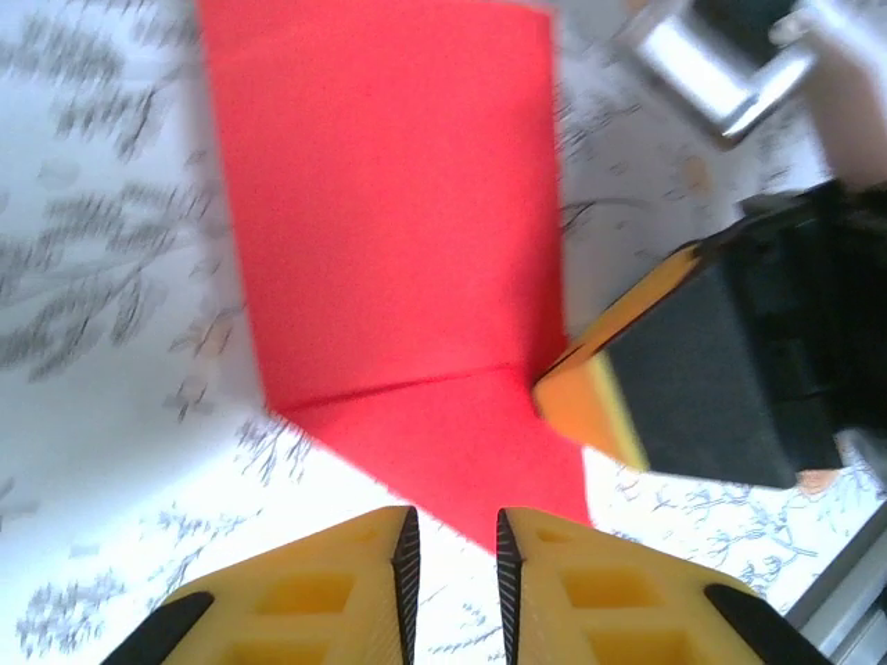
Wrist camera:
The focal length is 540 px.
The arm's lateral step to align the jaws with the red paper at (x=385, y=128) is 1.9 centimetres to the left.
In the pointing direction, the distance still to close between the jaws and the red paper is 9.0 centimetres.
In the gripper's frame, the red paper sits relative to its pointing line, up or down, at 5.8 centimetres up.
